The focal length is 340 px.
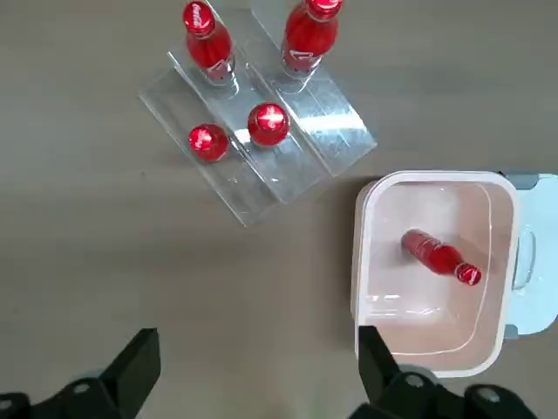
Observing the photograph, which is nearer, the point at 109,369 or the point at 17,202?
the point at 109,369

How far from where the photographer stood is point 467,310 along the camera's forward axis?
2.024 ft

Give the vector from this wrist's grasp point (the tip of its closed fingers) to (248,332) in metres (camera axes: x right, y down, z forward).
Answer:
(-0.054, 0.182, 0.503)

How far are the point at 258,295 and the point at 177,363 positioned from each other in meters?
0.21

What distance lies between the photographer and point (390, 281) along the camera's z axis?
0.65 m

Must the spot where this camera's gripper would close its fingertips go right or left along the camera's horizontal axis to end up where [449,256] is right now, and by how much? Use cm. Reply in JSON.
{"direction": "right", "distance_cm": 26.7}

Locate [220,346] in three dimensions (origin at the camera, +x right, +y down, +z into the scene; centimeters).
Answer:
(-11.8, 26.7, 66.1)

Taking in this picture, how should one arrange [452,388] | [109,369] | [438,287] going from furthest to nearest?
[452,388] → [438,287] → [109,369]

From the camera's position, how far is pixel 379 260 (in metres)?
0.64

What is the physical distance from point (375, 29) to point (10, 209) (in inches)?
28.16

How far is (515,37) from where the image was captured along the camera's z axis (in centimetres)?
58.8

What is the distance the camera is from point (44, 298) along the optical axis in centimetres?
62.8

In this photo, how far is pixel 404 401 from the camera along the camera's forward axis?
3.43 inches

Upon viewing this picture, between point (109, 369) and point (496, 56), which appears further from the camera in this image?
point (496, 56)

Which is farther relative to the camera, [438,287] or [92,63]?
[438,287]

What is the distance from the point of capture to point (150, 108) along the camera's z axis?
0.58 m

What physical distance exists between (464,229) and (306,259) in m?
0.29

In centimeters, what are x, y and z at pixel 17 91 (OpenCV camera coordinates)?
(-44.3, -20.2, 56.6)

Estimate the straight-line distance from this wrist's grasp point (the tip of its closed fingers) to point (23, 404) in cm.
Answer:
8.8

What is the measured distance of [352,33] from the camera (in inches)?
22.65

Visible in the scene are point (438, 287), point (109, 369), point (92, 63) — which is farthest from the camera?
point (438, 287)

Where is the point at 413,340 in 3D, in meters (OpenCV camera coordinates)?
(0.249, 0.240, 0.625)

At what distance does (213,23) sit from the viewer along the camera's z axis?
32.5 cm

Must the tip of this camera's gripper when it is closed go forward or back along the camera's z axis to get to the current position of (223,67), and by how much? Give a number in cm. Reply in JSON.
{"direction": "forward", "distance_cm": 26.4}

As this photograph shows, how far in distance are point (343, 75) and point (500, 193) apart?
1.036 feet

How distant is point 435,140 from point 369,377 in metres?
0.59

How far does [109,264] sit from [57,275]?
99 mm
